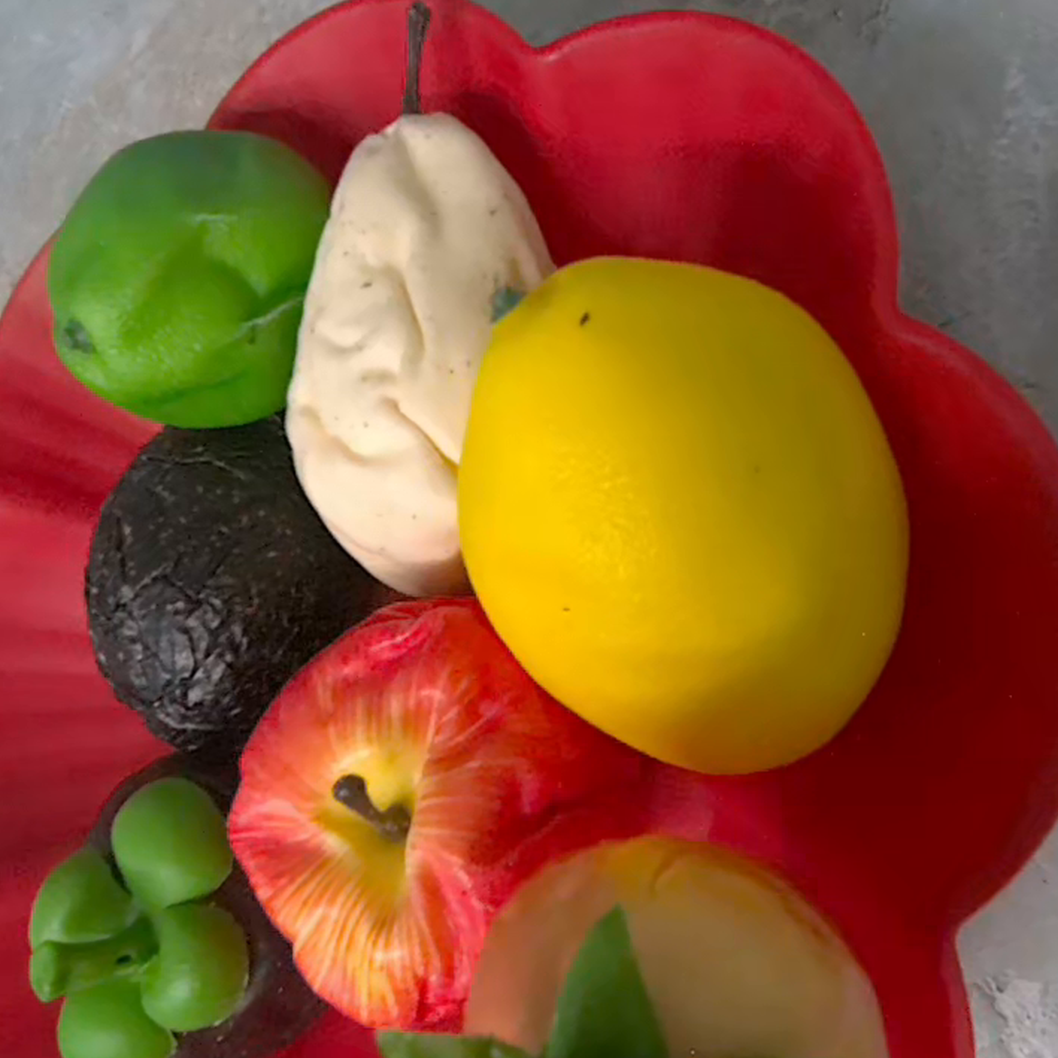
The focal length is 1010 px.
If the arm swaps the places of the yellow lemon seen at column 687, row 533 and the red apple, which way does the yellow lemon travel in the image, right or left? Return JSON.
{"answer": "left"}

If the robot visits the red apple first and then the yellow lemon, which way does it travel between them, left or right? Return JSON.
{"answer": "right"}

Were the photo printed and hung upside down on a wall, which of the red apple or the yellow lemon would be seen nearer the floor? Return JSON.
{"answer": "the yellow lemon"}

